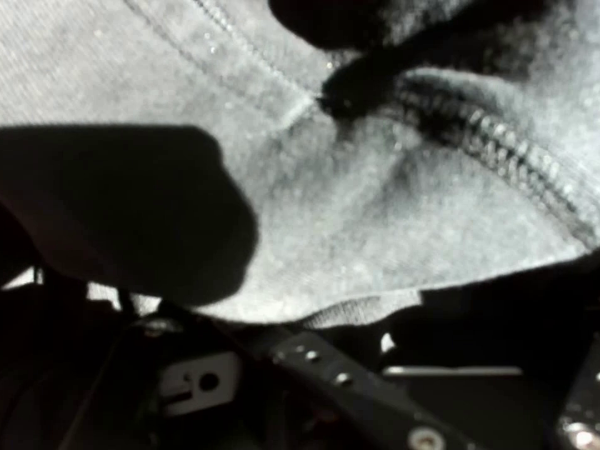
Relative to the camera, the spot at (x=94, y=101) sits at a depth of 10.3 cm.
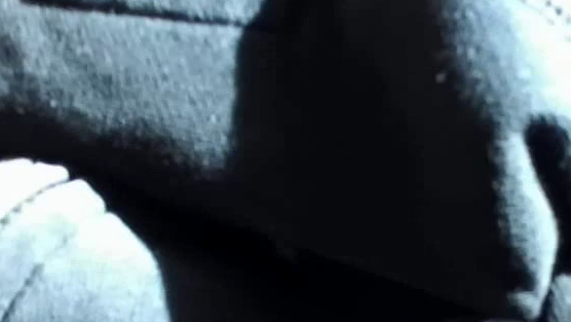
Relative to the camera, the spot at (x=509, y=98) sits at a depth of 12.8 cm.
